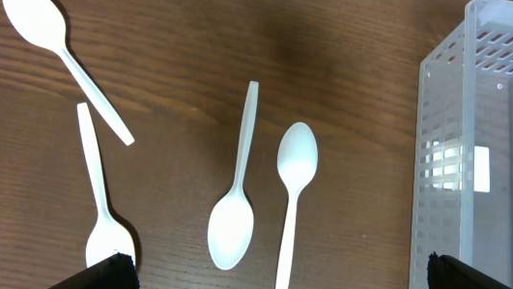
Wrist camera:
The arm's lateral step to align the jaws with the white container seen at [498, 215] is 22 cm to the right.
The arm's lateral step to align the jaws with the white plastic spoon seen at [35, 15] is 22 cm to the left.
Along the gripper's pointing direction, the white plastic spoon seen at [35, 15] lies ahead of the fingertips by 23 cm.
Looking down the gripper's axis, the fingertips are behind the white container by 18 cm.
